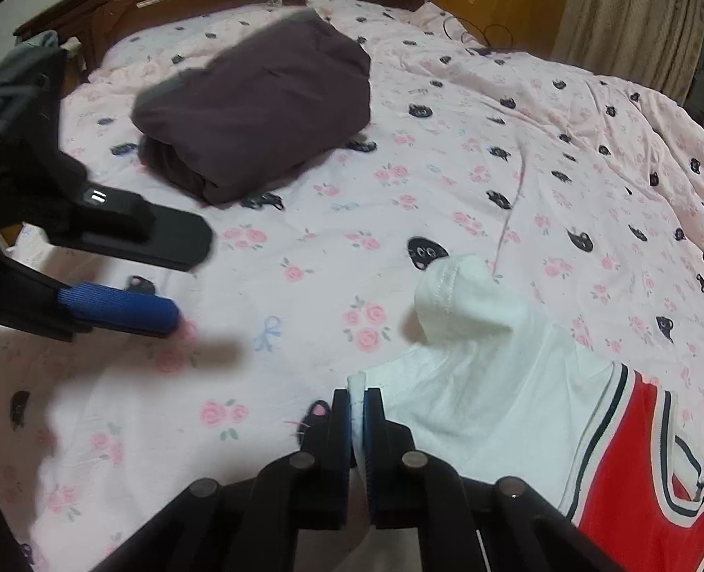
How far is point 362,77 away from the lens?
9.57 inches

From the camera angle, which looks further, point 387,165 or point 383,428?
point 387,165

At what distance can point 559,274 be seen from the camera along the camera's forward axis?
0.201 m

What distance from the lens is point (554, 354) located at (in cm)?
12.2

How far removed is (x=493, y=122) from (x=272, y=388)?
49.1 centimetres

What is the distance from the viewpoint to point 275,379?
13.2cm

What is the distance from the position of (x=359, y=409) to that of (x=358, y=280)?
0.244 ft

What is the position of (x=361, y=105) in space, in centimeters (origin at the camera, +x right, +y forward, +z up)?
(0.8, 26.3, 17.0)

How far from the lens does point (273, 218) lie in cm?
20.6

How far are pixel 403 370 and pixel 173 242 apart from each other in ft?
0.358

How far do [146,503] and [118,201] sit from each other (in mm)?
108

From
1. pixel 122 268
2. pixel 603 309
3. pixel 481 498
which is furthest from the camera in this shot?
pixel 603 309

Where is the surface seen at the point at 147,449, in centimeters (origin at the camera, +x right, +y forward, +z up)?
(-8.4, 9.7, -6.4)

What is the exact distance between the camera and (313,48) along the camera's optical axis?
0.698ft

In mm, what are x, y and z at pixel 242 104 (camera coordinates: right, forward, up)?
(-80, 198, 137)

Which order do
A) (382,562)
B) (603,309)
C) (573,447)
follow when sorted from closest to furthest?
(382,562) → (573,447) → (603,309)

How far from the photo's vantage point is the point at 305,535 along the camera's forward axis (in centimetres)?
9.1

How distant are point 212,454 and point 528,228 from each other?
0.263m

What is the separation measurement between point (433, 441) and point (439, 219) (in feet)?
0.517

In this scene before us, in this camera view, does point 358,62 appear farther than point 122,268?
Yes

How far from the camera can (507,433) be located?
107 mm

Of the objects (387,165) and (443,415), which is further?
(387,165)

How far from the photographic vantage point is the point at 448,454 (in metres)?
0.111
